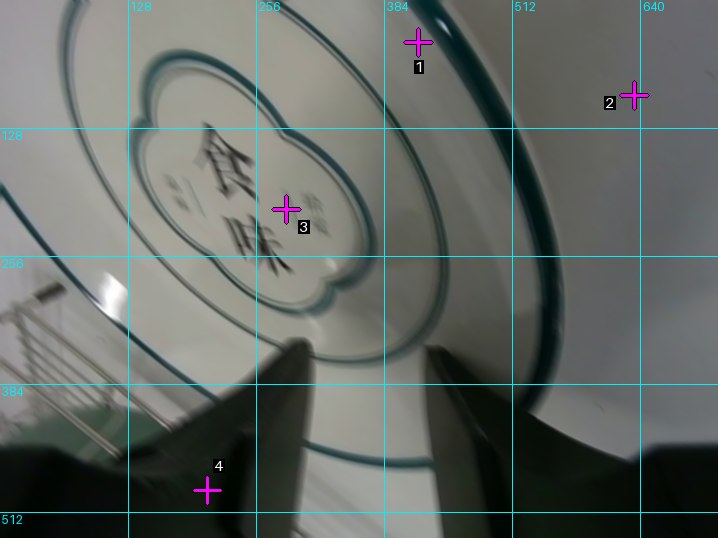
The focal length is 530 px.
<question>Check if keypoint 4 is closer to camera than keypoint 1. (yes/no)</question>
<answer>Yes.</answer>
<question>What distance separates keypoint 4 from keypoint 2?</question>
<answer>9.0 centimeters.</answer>
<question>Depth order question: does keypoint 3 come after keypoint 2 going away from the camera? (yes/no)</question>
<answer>Yes.</answer>
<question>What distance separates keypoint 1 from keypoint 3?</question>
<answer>6.6 centimeters.</answer>
